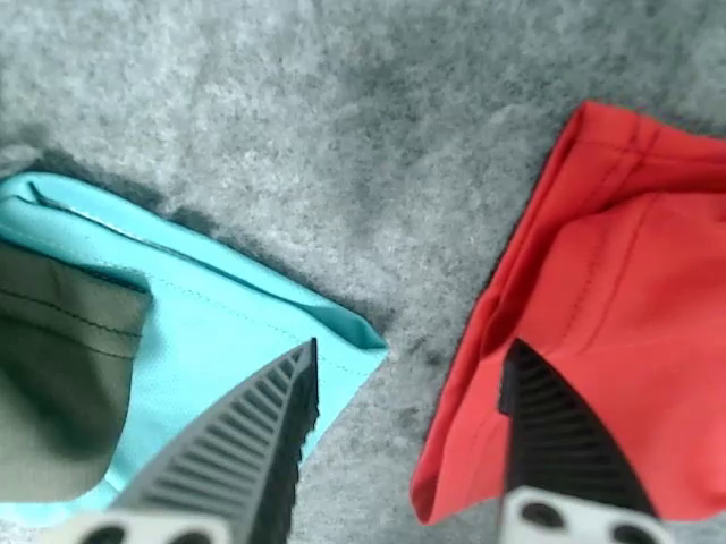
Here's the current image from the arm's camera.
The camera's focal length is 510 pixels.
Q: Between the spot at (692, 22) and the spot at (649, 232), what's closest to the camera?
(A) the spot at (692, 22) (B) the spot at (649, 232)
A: A
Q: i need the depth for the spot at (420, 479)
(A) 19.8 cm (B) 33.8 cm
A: A
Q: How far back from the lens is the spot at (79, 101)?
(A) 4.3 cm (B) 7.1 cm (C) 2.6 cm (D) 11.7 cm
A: D
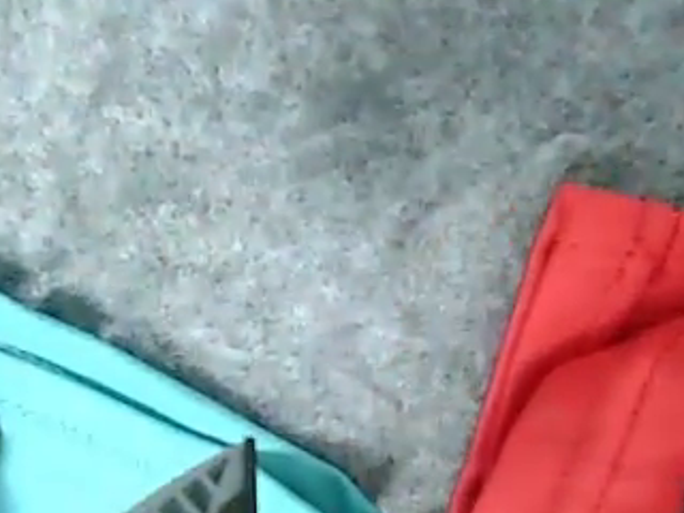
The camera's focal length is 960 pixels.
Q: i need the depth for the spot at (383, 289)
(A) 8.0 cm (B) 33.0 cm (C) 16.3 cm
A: C
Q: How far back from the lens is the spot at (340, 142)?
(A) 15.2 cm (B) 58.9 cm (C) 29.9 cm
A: A
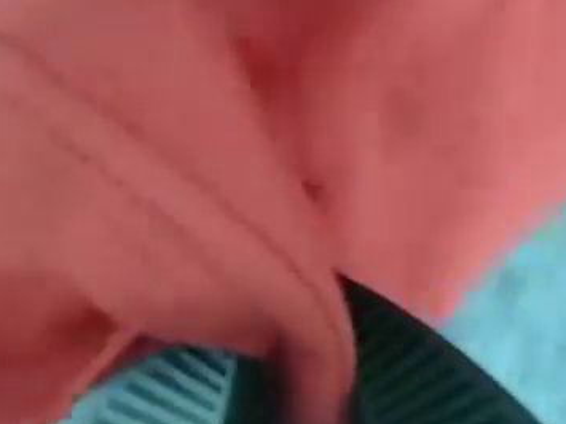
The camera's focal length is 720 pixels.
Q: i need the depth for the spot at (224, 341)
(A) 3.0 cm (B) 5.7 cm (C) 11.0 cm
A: C
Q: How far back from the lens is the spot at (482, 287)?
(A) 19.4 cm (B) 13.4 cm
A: A
